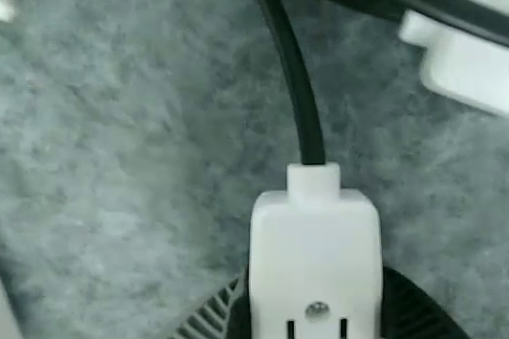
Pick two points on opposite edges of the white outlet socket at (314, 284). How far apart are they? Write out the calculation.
True size ≈ 2.9 cm
Endpoints: (249, 286), (382, 283)
Apparent size = sqrt((382 - 249)^2 + (286 - 283)^2) = 133 px
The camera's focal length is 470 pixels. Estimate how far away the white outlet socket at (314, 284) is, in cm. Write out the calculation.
Depth = focal length * true size / apparent size = 470 * 2.9 / 133 = 10.2 cm
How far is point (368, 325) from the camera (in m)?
0.105
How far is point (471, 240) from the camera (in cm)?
12.1
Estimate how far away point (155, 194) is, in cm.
11.9
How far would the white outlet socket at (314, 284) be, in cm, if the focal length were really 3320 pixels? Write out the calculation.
Depth = focal length * true size / apparent size = 3320 * 2.9 / 133 = 72.4 cm
